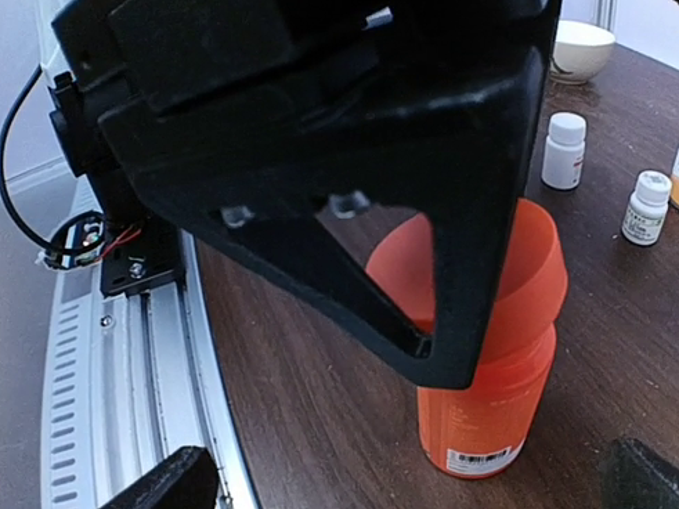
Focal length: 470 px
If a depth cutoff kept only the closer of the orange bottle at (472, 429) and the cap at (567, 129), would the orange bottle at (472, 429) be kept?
Yes.
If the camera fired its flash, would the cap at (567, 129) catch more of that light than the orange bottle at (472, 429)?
No.
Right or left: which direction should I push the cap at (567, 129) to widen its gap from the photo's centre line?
Right.
